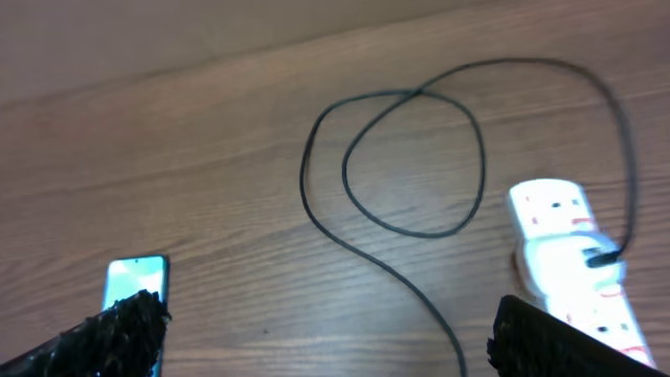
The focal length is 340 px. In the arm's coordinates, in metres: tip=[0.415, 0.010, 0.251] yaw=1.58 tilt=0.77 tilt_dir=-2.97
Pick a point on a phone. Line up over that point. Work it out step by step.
Phone: at (138, 272)
Where the gripper would land: (374, 306)
Error right in the picture ≈ -0.269 m
Error up in the picture ≈ 0.034 m
Picture right, in the arm's axes = (cos(yaw), sin(yaw)) = (cos(1.58), sin(1.58)) = (-0.009, 1.000)
Picture up, in the arm's axes = (-sin(yaw), cos(yaw)) = (-1.000, -0.009)
Move = error right × picture right + error up × picture up = -0.269 × (-0.009, 1.000) + 0.034 × (-1.000, -0.009) = (-0.032, -0.269) m
Goal = tip + move = (0.415, 0.010) + (-0.032, -0.269) = (0.383, -0.259) m
Length of the move = √((-0.032)² + (-0.269)²) = 0.271 m
Lined up already (within 0.02 m)? 0.271 ≥ 0.02, so no
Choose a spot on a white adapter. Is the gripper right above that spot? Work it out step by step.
White adapter: at (578, 289)
Where the gripper would land: (374, 306)
Error right in the picture ≈ 0.166 m
Error up in the picture ≈ 0.014 m
Picture right, in the arm's axes = (cos(yaw), sin(yaw)) = (cos(1.58), sin(1.58)) = (-0.009, 1.000)
Picture up, in the arm's axes = (-sin(yaw), cos(yaw)) = (-1.000, -0.009)
Move = error right × picture right + error up × picture up = 0.166 × (-0.009, 1.000) + 0.014 × (-1.000, -0.009) = (-0.015, 0.166) m
Goal = tip + move = (0.415, 0.010) + (-0.015, 0.166) = (0.400, 0.176) m
Length of the move = √((-0.015)² + 0.166²) = 0.167 m
Lined up (within 0.02 m)? 0.167 ≥ 0.02, so no
